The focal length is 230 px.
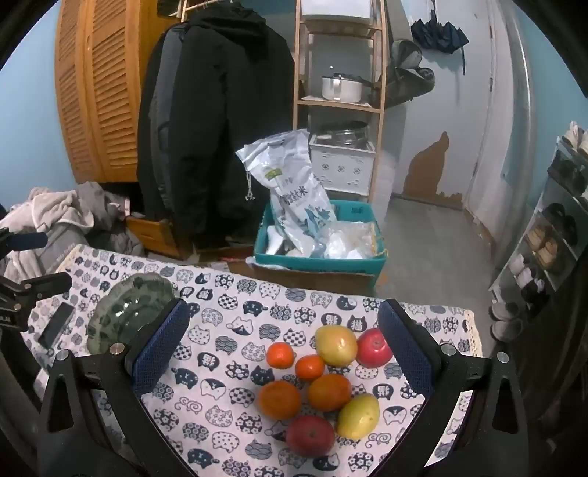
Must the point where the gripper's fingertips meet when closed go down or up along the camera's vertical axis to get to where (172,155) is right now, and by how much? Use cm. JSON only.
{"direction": "up", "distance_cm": 26.4}

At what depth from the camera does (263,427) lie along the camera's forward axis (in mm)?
255

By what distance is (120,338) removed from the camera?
0.354m

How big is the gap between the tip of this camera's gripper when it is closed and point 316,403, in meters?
0.247

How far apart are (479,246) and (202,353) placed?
162.3 cm

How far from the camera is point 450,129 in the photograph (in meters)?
1.111

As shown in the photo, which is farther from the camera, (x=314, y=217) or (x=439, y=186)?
(x=439, y=186)

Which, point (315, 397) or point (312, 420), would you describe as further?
point (315, 397)

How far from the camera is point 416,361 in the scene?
6.6cm

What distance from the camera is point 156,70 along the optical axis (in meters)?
0.486

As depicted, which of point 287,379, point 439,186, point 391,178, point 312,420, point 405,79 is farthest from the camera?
point 439,186

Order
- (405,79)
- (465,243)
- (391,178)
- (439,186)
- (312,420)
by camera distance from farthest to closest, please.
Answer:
(439,186)
(465,243)
(391,178)
(405,79)
(312,420)

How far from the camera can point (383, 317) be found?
0.332 ft

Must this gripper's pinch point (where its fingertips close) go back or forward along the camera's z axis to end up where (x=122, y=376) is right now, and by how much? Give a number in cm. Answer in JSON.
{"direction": "back", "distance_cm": 7.9}

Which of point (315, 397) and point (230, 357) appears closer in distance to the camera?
point (315, 397)

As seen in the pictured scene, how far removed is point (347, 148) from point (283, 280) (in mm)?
452

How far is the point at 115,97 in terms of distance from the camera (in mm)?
554

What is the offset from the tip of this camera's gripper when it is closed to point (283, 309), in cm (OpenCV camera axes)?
(-0.3, 10.2, 29.1)

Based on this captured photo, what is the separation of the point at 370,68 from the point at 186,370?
1.164 meters

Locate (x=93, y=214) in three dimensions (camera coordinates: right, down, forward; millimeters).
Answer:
(-799, -95, 700)

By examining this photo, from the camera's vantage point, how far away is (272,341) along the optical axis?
37.9cm

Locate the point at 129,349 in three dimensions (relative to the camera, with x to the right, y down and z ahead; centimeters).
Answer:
(-5.9, 4.2, 6.3)

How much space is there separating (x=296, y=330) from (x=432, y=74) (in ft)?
2.738

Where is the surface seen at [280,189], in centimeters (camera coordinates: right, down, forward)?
(-1.1, -12.5, 57.7)

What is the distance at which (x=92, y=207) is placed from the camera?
69.1cm

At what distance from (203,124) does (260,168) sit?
203mm

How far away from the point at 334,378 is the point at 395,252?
0.952 m
